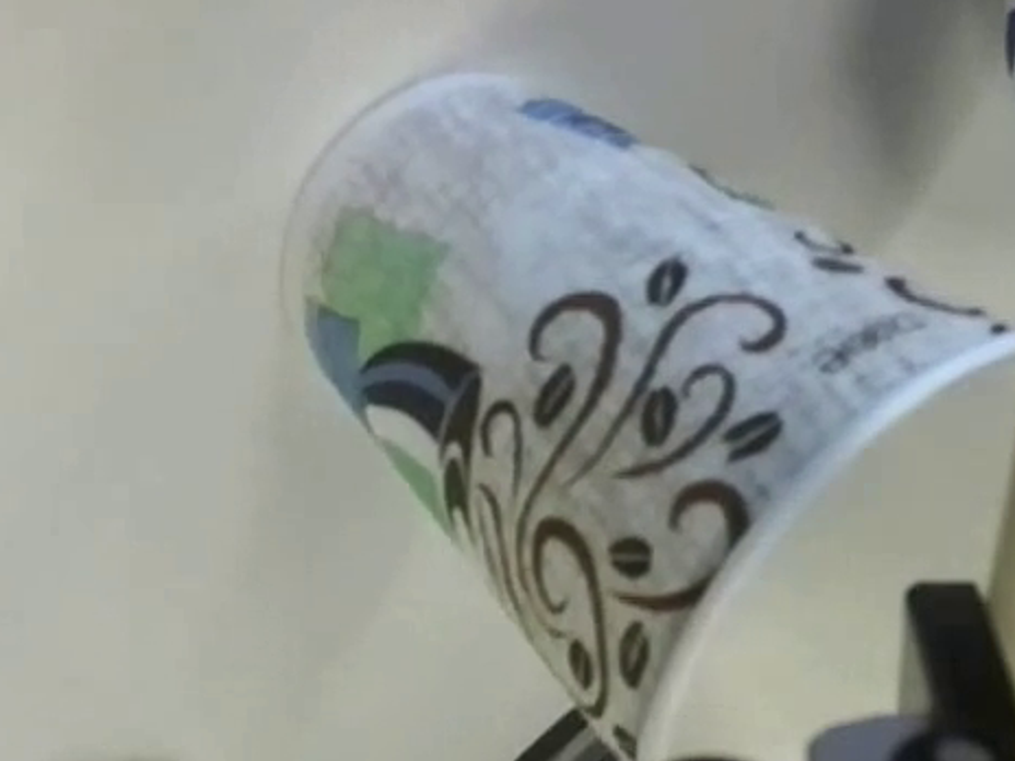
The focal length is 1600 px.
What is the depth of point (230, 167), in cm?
24.0
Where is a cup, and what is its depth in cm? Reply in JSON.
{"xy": [681, 407], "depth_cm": 19.4}
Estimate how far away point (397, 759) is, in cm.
35.5
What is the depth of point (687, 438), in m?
0.191
